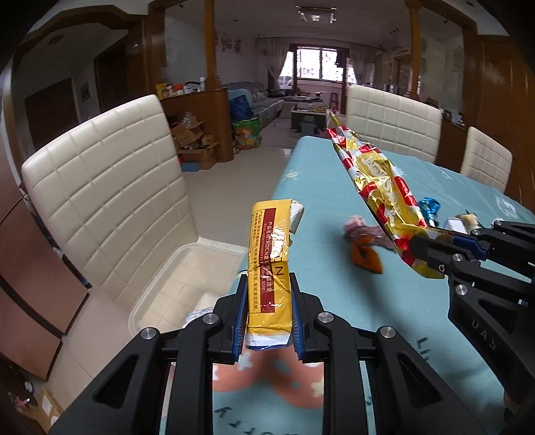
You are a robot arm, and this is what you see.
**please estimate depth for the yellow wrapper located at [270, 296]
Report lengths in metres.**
0.094 metres

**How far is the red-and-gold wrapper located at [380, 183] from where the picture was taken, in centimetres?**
16.1 centimetres

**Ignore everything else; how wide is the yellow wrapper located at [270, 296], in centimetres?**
2.0 centimetres

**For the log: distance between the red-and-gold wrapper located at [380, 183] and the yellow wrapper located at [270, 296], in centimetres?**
13.9 centimetres

